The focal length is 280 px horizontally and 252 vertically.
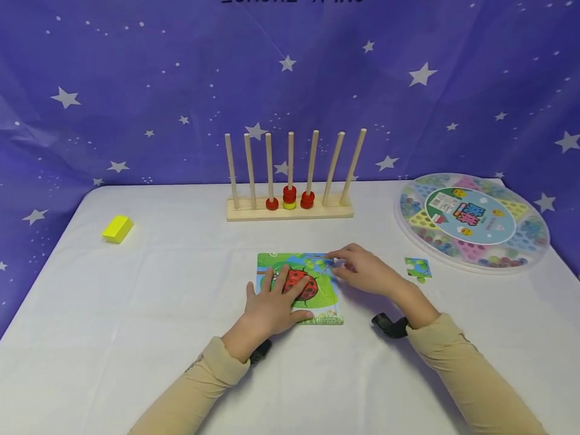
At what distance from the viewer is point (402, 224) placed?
613 millimetres

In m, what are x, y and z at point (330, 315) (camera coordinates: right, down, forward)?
(0.066, 0.182, 0.481)

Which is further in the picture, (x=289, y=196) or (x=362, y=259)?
(x=289, y=196)

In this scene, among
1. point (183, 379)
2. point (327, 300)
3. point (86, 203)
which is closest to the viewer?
point (183, 379)

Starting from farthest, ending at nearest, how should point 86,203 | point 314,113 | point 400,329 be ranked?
point 86,203
point 314,113
point 400,329

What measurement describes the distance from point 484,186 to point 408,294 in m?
0.455

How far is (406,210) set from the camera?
0.640m

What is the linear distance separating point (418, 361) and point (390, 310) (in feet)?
0.277

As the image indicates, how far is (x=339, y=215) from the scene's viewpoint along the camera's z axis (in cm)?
63.1

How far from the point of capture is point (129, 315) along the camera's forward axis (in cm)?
45.2

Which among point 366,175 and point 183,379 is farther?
point 366,175

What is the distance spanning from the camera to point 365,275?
43.5 cm

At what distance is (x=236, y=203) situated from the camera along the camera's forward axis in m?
0.606

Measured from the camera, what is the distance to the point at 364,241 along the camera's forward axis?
23.31 inches

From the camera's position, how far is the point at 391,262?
1.848ft

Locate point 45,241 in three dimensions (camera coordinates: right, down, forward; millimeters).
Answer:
(-524, 57, 562)

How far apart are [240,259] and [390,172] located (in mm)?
432

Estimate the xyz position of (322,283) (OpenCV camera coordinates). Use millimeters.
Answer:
(58, 133, 520)

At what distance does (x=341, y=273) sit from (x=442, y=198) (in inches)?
13.35

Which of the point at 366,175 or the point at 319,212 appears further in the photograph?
the point at 366,175

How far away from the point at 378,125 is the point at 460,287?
375mm

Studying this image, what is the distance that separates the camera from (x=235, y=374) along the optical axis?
1.157 ft

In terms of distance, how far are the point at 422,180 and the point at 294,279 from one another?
42.0 cm
